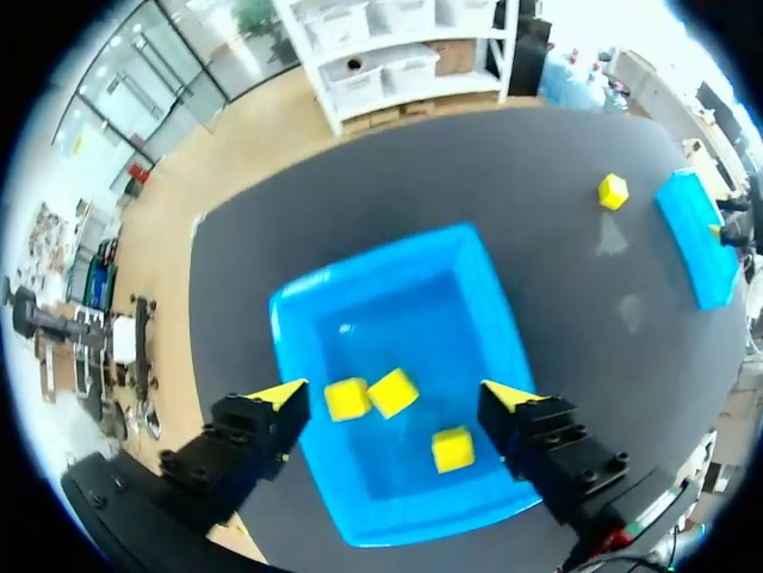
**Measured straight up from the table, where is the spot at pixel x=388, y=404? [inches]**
1.3 in.

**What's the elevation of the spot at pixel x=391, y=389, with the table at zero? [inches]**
1.3 in.

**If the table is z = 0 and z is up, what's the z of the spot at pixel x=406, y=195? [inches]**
0.0 in.

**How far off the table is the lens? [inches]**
9.4 in.

